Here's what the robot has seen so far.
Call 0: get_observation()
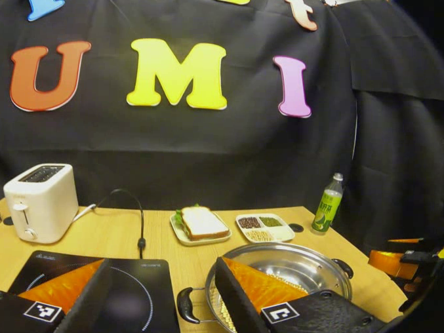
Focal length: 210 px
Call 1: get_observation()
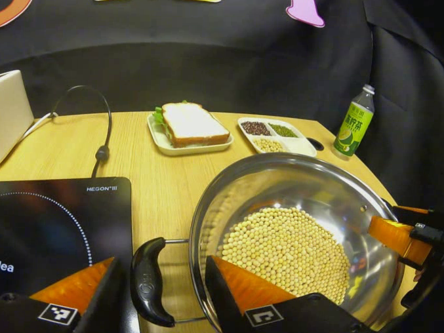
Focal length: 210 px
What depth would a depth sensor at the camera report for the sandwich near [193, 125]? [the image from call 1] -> 39.2 cm from the camera.
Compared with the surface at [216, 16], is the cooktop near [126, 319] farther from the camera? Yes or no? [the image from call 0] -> no
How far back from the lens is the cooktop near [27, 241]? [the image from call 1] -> The depth is 11.6 cm.
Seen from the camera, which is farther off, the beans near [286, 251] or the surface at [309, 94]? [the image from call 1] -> Probably the surface at [309, 94].
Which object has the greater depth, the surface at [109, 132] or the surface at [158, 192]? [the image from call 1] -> That's the surface at [109, 132].
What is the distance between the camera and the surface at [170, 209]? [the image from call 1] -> It's 26.1 cm away.
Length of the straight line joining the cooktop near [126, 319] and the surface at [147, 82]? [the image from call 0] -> Around 76.1 cm.
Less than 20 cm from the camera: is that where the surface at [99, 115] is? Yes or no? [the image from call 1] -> no
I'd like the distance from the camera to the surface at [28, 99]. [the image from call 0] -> It's 47.6 cm away.
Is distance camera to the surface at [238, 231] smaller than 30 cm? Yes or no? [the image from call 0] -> no
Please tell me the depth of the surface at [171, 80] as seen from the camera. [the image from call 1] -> 55.2 cm from the camera.
